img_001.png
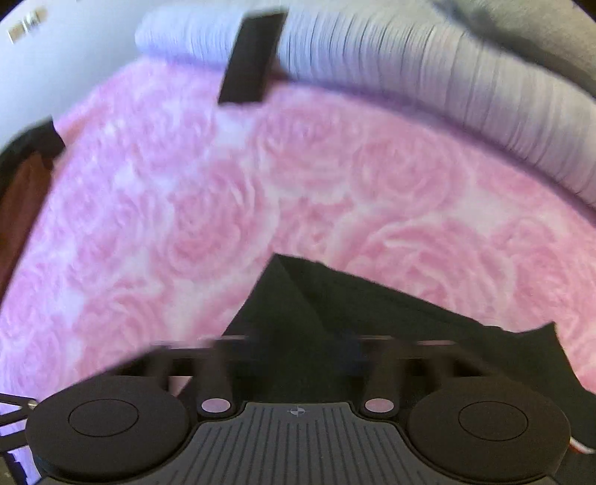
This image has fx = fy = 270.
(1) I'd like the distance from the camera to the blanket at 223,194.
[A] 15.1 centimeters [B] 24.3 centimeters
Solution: [B] 24.3 centimeters
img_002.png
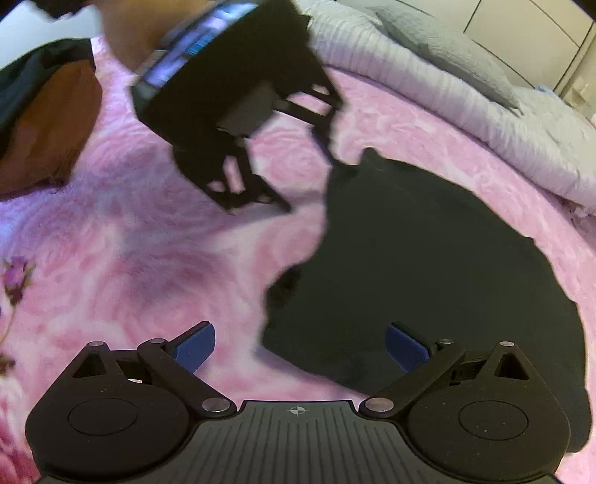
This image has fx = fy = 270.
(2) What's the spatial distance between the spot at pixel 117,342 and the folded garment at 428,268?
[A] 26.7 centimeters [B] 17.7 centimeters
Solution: [A] 26.7 centimeters
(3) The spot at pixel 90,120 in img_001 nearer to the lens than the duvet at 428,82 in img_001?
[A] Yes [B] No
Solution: [B] No
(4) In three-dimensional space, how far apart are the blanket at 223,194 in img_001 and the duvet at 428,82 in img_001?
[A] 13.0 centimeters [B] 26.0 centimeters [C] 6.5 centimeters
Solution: [B] 26.0 centimeters
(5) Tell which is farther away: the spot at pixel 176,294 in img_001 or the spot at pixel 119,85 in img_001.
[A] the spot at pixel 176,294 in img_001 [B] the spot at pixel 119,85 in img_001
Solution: [B] the spot at pixel 119,85 in img_001
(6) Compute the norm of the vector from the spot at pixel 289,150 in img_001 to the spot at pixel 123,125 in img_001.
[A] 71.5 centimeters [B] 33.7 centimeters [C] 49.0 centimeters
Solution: [B] 33.7 centimeters
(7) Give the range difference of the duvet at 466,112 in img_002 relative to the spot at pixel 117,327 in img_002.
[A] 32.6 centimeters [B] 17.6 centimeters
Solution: [A] 32.6 centimeters
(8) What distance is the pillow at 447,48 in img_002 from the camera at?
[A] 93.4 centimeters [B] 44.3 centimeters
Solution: [B] 44.3 centimeters
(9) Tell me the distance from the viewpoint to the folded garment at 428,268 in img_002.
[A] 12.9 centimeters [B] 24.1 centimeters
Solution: [B] 24.1 centimeters
